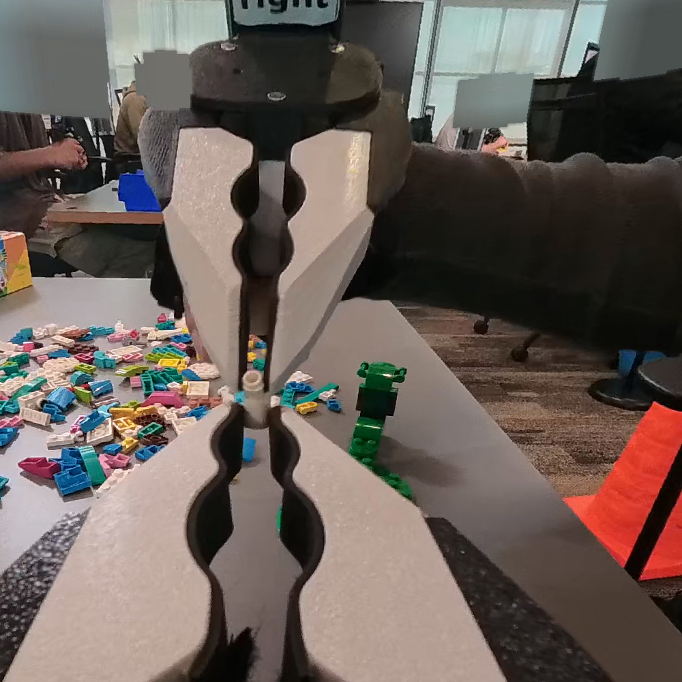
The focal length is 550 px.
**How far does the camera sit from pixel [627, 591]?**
24.5 cm

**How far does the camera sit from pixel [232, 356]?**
13.9 cm

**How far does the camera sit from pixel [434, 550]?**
8.7 cm

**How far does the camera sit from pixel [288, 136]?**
21.3 cm

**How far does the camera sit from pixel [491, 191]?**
31.1 cm

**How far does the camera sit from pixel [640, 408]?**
223.0 cm

